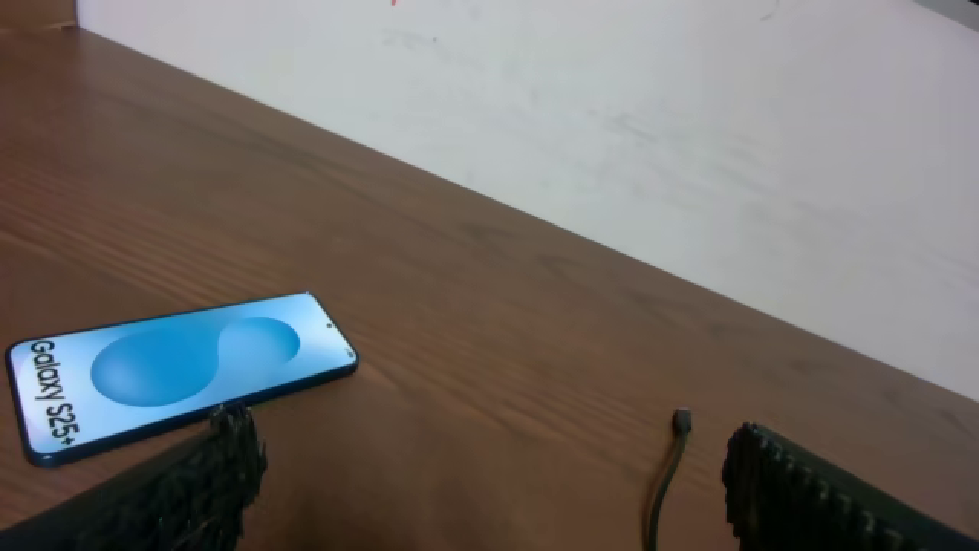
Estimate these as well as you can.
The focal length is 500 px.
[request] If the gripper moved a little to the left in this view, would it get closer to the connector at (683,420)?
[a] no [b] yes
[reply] a
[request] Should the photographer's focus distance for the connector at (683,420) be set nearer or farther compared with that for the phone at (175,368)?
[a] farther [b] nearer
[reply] a
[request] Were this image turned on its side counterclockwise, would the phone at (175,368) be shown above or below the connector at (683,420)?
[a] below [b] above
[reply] a
